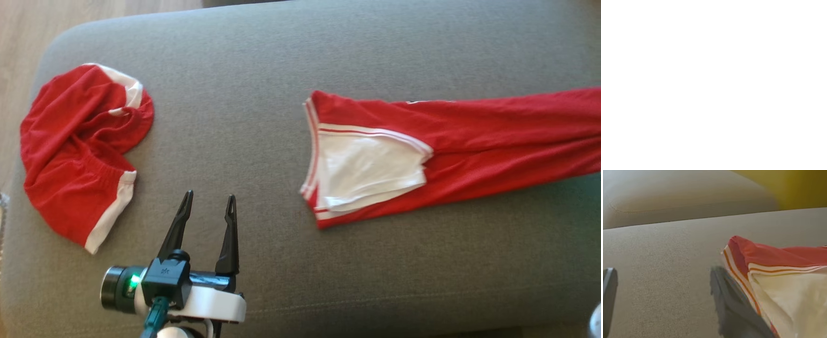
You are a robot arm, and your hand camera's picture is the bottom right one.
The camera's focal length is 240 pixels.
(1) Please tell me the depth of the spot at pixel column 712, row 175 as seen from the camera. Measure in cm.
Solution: Roughly 90.0 centimeters.
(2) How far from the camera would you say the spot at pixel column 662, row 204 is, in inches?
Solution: Roughly 25.7 inches.
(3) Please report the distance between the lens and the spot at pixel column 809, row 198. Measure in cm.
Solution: Approximately 80.1 centimeters.
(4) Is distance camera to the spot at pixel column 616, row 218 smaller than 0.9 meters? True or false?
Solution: True
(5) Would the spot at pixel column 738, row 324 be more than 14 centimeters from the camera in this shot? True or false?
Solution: False
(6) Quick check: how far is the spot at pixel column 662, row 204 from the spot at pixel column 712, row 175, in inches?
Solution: I get 12.6 inches.
